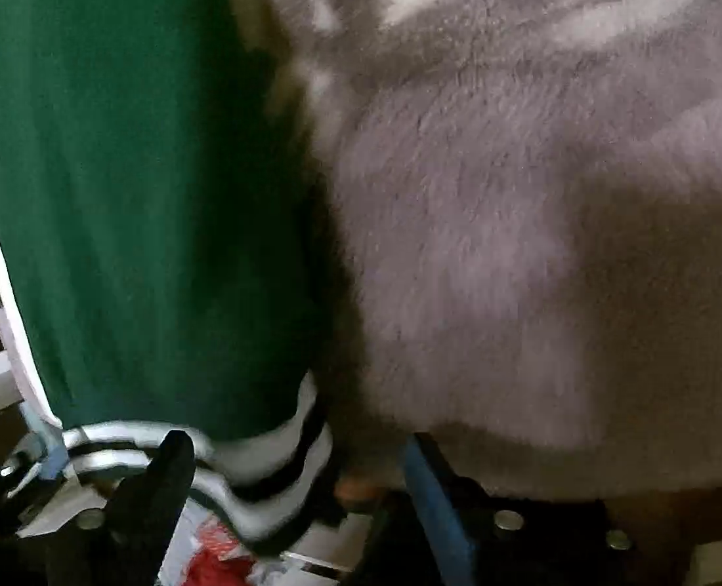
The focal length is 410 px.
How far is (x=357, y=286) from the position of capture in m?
0.14

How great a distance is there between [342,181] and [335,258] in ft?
0.09

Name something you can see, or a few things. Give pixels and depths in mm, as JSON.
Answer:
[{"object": "blanket", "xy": [564, 217], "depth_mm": 102}]

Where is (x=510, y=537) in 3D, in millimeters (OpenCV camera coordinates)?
(35, 52, 73)

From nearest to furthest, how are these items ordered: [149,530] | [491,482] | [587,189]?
[149,530] < [587,189] < [491,482]

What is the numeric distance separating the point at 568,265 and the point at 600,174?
1.09 inches

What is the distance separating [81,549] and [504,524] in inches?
3.56

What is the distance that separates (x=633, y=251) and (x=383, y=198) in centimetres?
7.8

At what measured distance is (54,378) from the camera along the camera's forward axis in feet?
0.54

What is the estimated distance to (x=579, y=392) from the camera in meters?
0.11

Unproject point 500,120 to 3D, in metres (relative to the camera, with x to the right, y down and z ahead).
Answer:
(0.040, -0.048, 0.101)

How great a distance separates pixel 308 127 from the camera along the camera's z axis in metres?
0.13

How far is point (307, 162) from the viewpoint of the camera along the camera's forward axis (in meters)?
0.13

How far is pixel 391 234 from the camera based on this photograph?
129 millimetres

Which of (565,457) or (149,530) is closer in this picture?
(149,530)

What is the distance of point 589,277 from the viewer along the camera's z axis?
0.339 feet

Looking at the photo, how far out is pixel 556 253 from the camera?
106 millimetres

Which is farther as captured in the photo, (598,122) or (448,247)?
(448,247)
